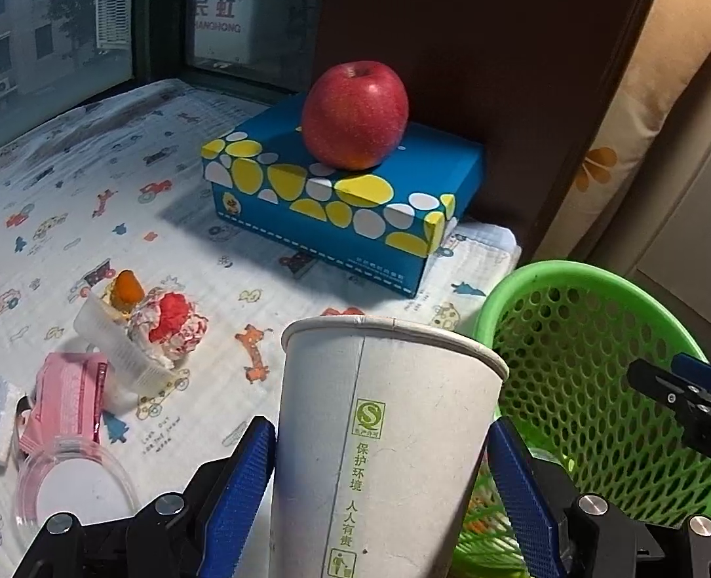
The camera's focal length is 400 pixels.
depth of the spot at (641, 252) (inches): 22
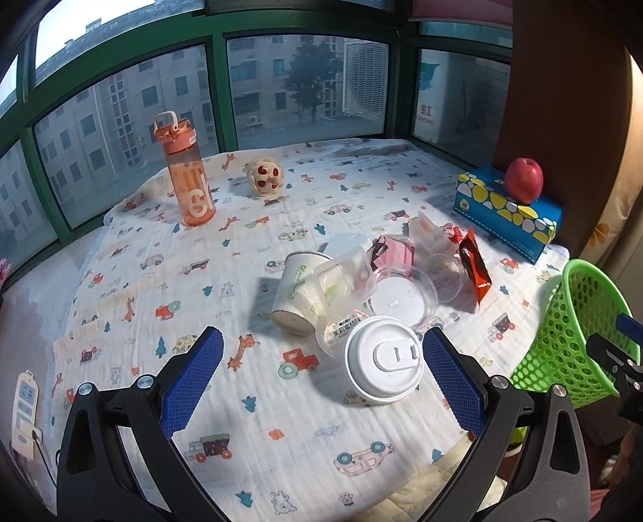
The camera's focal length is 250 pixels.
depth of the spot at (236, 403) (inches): 9
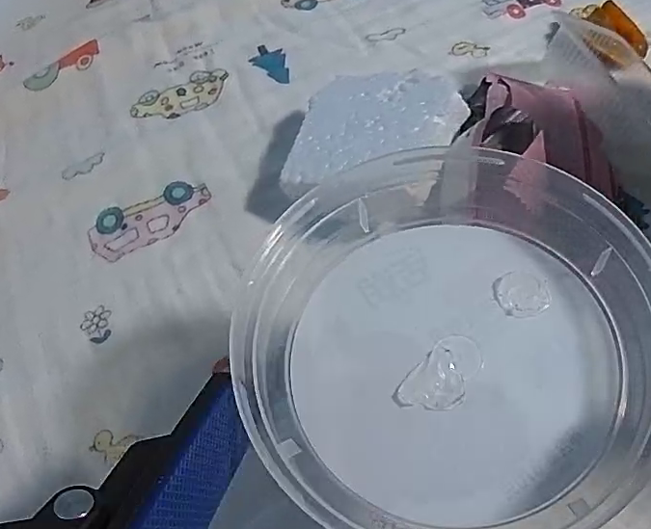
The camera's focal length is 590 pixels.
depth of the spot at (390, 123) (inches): 9
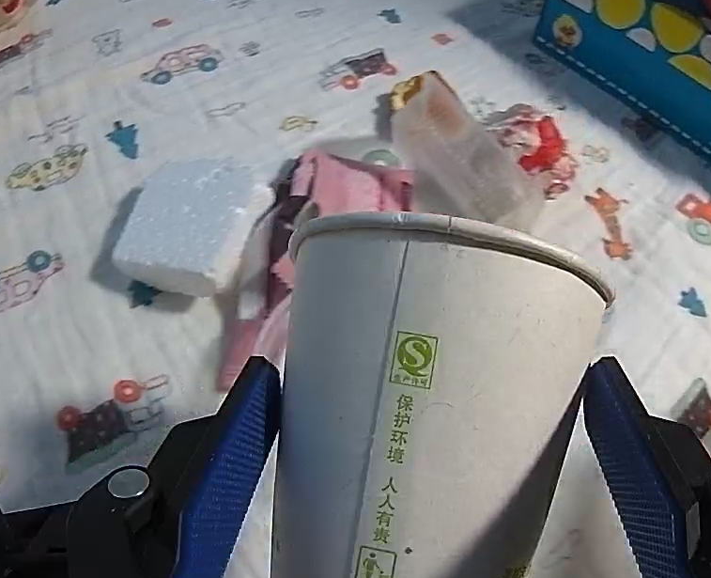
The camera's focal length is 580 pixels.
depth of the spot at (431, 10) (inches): 16
